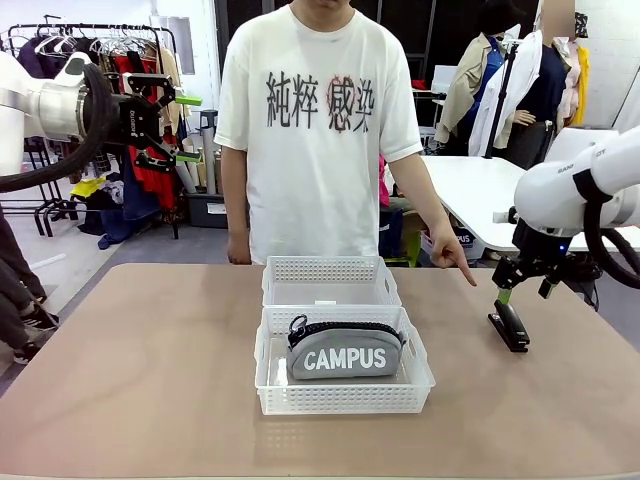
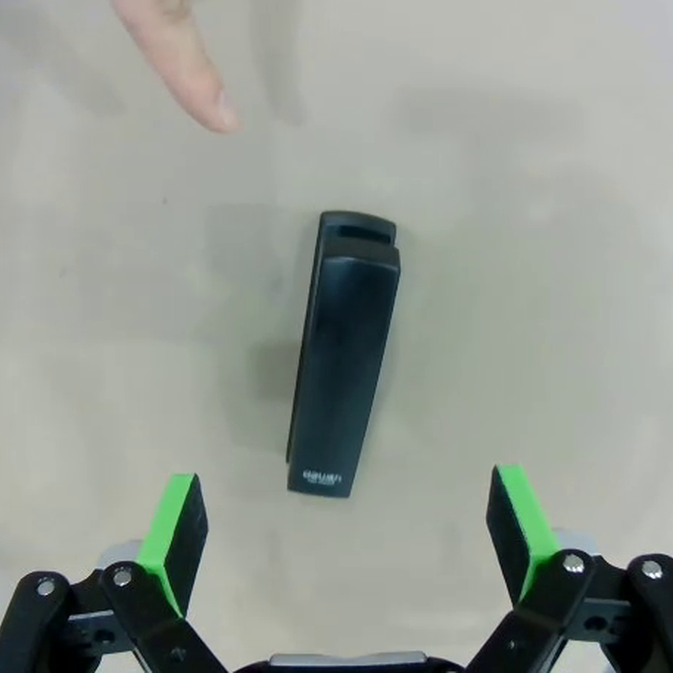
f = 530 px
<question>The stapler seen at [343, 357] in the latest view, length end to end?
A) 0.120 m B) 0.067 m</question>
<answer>A</answer>
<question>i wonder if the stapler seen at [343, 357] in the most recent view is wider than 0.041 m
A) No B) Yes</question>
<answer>A</answer>
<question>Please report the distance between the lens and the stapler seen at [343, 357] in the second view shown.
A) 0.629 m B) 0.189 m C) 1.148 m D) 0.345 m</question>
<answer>B</answer>
